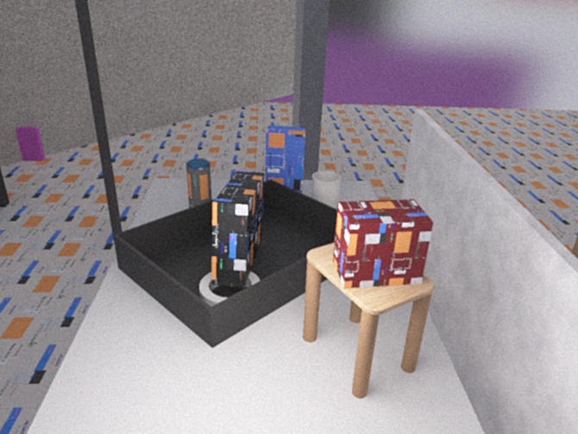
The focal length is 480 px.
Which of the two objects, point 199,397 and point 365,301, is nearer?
point 365,301

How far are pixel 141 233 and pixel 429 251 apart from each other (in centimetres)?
66.4

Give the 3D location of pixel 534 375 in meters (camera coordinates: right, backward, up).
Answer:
(0.364, -0.704, -0.234)

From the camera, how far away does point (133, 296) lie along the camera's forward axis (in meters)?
0.869

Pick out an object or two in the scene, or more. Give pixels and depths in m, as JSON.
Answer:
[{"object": "box", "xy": [381, 243], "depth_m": 0.614}, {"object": "can", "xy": [199, 181], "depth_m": 1.079}, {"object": "mug", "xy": [326, 189], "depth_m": 1.159}]

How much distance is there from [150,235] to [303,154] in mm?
409

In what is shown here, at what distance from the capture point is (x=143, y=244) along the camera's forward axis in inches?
37.74

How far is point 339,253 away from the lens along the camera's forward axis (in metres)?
0.657

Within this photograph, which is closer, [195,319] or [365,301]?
[365,301]

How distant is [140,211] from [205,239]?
0.214 m

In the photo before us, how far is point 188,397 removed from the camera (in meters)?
0.675

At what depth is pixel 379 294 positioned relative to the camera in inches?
24.85

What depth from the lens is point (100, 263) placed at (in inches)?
100.69

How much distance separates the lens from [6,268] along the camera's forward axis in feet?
8.177

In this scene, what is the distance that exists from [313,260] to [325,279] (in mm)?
238

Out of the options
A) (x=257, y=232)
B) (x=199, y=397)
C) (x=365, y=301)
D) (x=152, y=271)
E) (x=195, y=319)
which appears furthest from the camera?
(x=257, y=232)

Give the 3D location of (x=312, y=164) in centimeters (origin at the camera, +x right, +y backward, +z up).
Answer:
(14.7, -296.7, 32.6)

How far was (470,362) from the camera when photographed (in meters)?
0.926
